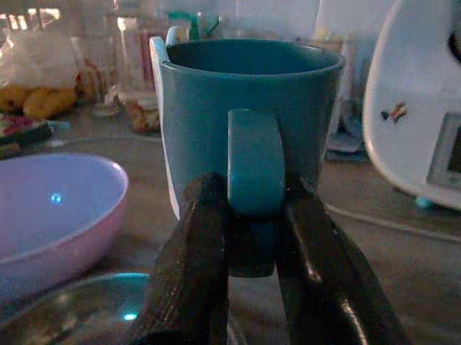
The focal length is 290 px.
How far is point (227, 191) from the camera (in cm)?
8.3
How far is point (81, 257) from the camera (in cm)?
18.4
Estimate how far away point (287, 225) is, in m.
0.07
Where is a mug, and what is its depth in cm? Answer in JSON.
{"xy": [245, 104], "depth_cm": 9.0}
